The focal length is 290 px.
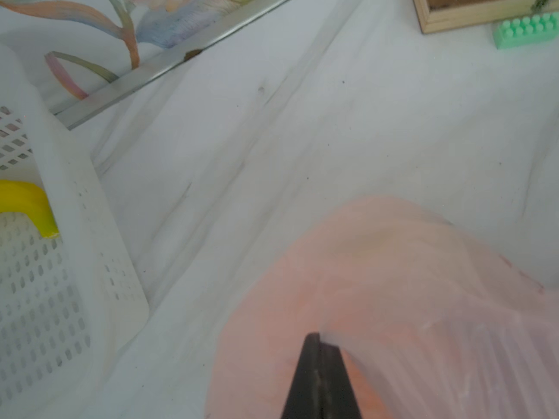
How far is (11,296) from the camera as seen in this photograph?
316mm

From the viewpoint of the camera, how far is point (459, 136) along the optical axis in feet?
0.841

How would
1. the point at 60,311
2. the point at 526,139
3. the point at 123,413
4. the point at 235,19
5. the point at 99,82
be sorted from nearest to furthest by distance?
1. the point at 526,139
2. the point at 123,413
3. the point at 60,311
4. the point at 235,19
5. the point at 99,82

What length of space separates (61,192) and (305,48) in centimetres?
24.7

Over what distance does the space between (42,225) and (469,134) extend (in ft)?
1.350

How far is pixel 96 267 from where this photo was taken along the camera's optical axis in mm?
196

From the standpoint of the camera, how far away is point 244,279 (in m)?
0.278

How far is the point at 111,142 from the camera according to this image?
33.2 centimetres

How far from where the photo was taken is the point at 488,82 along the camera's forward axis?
0.258m

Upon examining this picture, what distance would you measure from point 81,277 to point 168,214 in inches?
4.49

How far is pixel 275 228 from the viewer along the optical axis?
28.0 cm

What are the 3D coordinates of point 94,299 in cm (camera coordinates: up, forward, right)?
(-4.8, 19.1, -10.5)

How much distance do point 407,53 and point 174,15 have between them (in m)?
0.264

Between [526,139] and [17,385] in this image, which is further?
[17,385]

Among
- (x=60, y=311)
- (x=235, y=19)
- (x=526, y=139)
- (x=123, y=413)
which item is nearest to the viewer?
(x=526, y=139)

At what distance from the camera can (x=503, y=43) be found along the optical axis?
0.833ft

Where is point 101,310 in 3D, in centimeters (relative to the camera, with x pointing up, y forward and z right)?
(-5.3, 18.8, -10.0)

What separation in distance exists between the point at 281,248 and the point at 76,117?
0.277 meters

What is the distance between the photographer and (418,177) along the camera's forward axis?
0.259 m

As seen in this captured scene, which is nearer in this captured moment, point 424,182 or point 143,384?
point 424,182

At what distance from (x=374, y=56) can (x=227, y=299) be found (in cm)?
27.1

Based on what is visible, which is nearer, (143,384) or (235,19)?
(143,384)

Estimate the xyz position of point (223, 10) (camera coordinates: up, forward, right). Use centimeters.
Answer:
(22.9, 35.3, -6.6)
